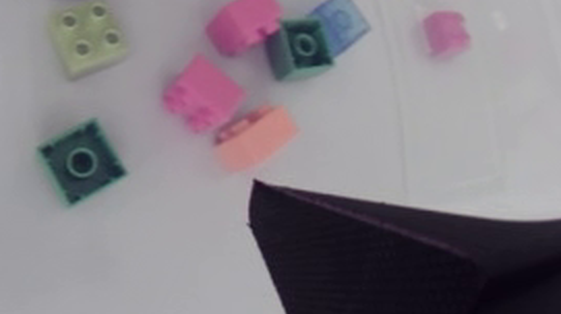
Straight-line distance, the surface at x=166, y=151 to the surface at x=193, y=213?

36 millimeters

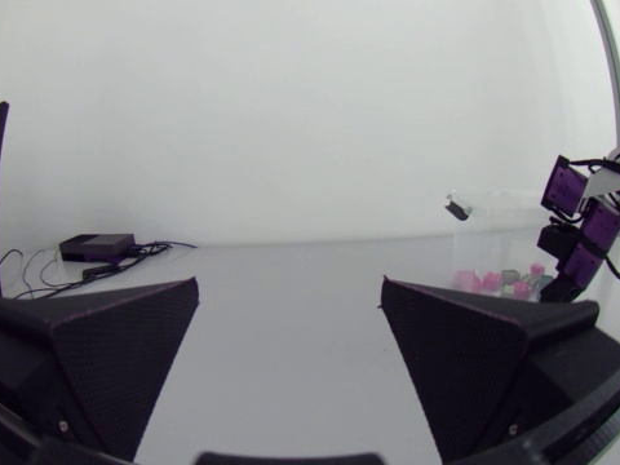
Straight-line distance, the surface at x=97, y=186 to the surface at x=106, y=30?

539 millimeters

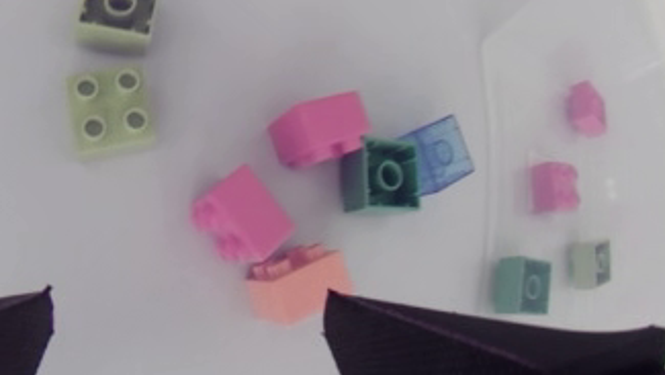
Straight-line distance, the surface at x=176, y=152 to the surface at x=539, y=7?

224 millimeters

